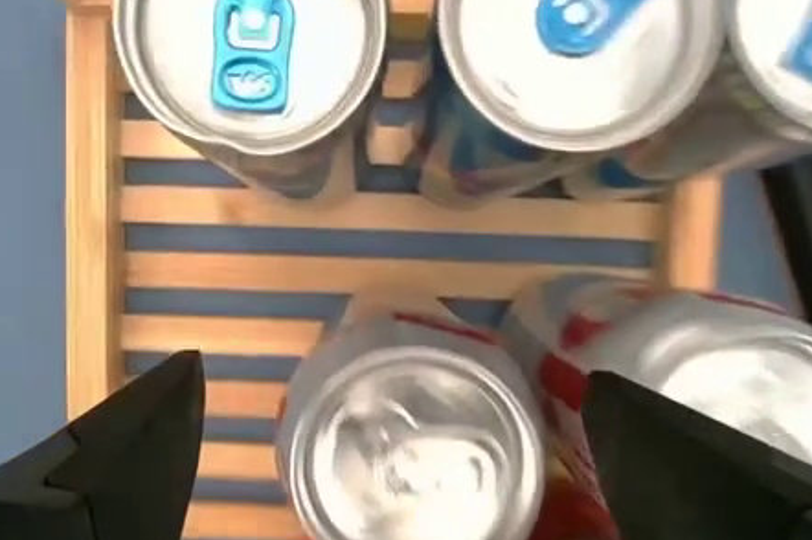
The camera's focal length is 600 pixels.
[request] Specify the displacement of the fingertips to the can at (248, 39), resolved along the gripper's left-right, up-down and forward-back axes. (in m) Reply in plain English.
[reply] The can at (248, 39) is 0.025 m left, 0.060 m up and 0.001 m back.
